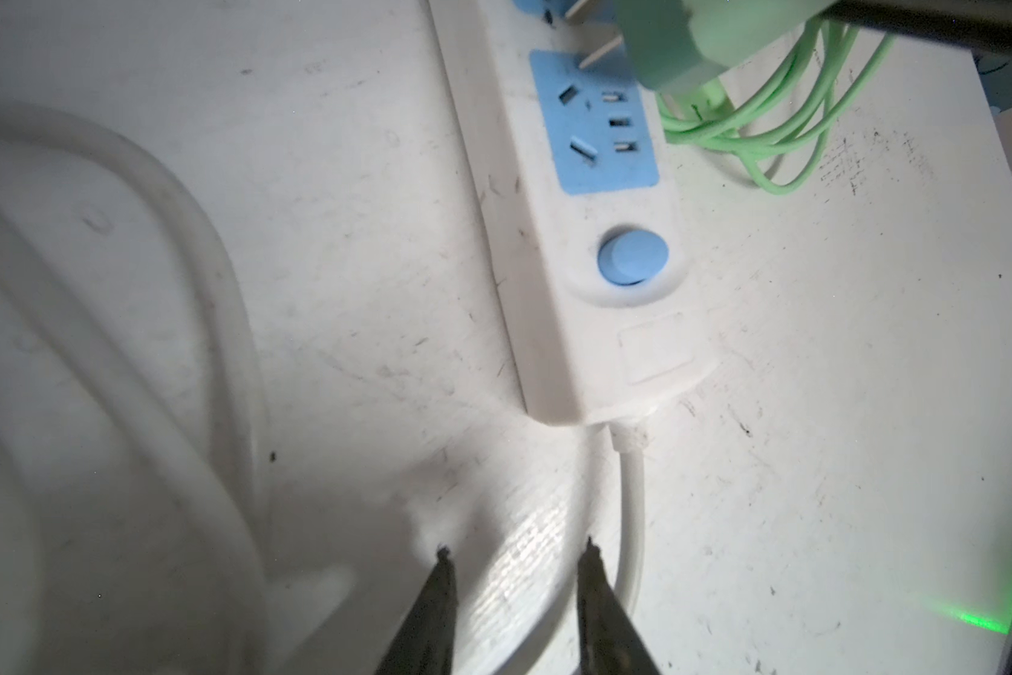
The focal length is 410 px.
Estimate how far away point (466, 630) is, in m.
0.106
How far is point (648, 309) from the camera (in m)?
0.106
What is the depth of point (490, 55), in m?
0.096
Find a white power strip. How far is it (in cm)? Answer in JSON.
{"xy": [610, 347], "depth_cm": 10.0}
